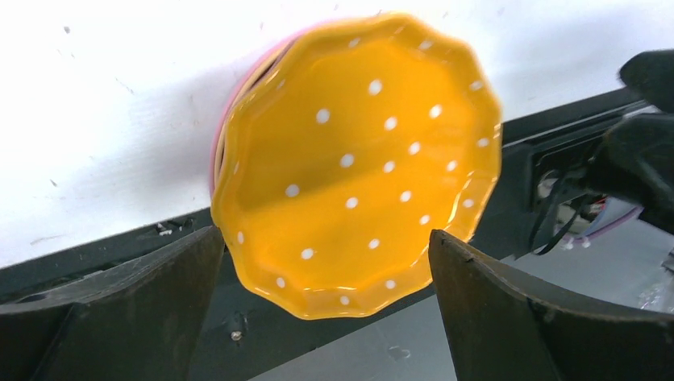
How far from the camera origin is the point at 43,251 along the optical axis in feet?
0.688

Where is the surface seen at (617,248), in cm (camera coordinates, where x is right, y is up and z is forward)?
(40.8, -8.4, 49.9)

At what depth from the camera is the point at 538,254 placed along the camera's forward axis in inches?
16.34

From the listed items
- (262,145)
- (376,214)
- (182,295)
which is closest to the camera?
(182,295)

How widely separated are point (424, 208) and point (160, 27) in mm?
203

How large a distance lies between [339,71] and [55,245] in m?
0.201

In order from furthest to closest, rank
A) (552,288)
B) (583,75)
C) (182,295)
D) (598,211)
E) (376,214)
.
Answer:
(598,211), (583,75), (376,214), (182,295), (552,288)

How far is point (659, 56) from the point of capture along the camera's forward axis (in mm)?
158

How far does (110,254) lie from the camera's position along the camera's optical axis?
0.227m

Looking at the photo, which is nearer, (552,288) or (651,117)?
(552,288)

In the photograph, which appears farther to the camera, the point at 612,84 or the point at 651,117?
the point at 612,84

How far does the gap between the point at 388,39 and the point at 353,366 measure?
1.017ft

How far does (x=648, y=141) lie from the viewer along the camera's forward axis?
12.0 centimetres

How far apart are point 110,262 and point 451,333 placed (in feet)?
0.720

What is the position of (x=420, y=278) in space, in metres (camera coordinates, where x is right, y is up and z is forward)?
(0.064, -0.068, 0.267)

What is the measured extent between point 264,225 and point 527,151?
278 millimetres

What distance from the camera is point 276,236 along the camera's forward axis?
0.214 metres

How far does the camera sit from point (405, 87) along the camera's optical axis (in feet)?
0.699

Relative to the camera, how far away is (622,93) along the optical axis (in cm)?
37.9

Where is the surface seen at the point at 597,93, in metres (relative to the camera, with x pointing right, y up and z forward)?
(0.273, 0.102, 0.362)

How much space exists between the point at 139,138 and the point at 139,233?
0.065 m

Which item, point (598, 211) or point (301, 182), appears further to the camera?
point (598, 211)

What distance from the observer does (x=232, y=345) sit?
11.26 inches
